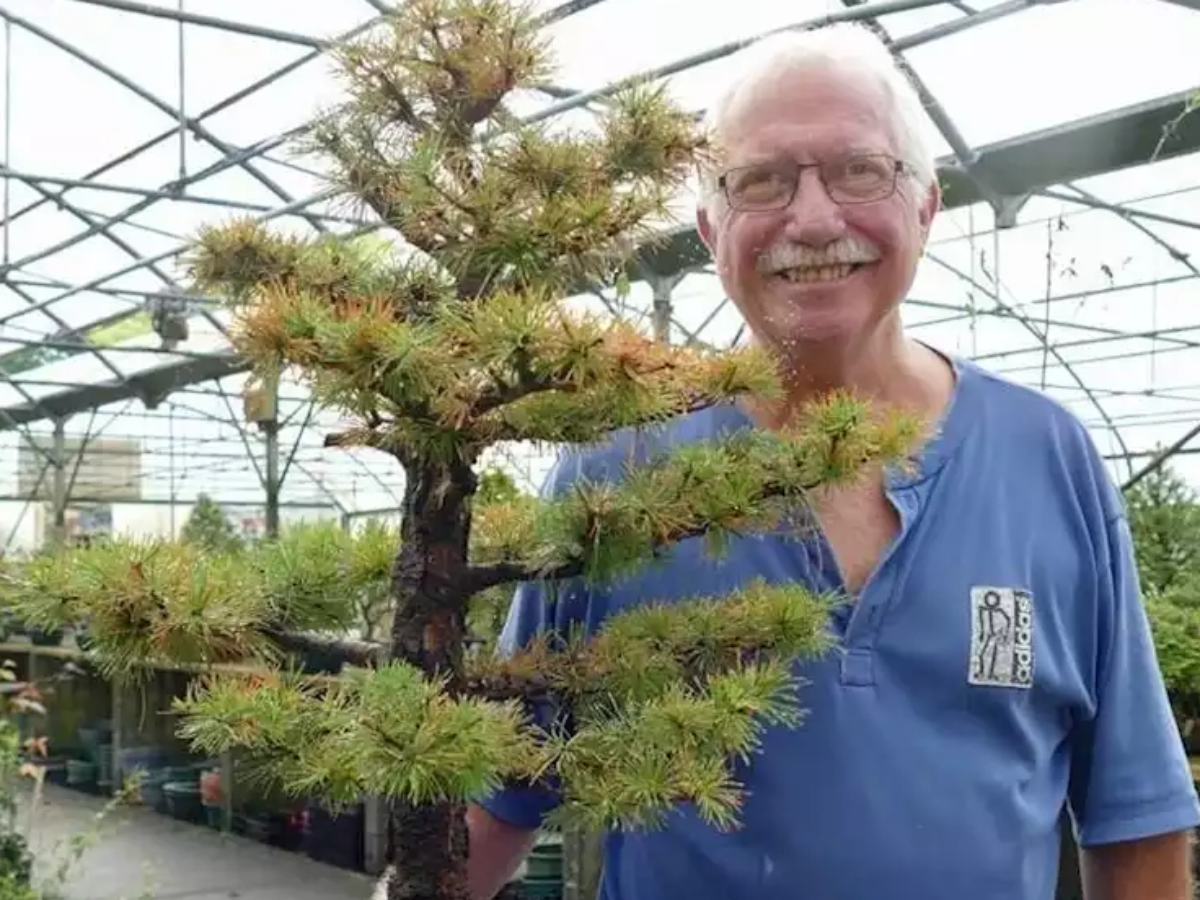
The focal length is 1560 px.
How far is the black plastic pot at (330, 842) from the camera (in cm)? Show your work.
Edges: (355, 807), (355, 870)
True size ≈ 25.6 cm
Size in pixels = 870 - 807 = 63 px
Depth = focal length * true size / size in pixels = 1560 * 25.6 / 63 = 633.9 cm
